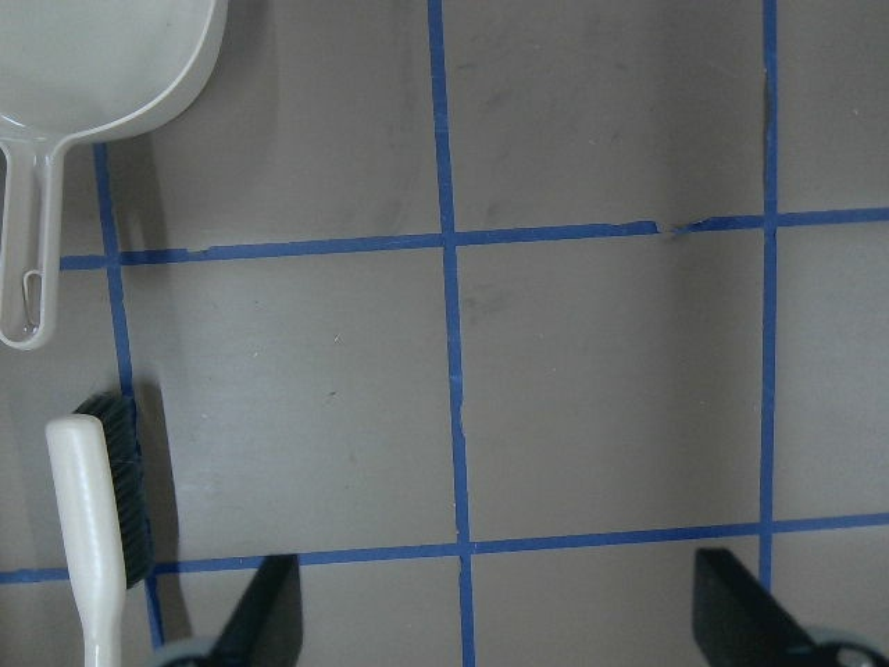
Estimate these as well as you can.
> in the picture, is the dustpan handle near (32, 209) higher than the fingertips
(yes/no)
Yes.
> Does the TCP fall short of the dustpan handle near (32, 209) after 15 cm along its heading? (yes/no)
Yes.
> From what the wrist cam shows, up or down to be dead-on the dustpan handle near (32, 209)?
up
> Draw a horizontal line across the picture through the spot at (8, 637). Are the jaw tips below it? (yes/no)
No.
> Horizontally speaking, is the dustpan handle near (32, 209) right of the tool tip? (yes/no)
No.
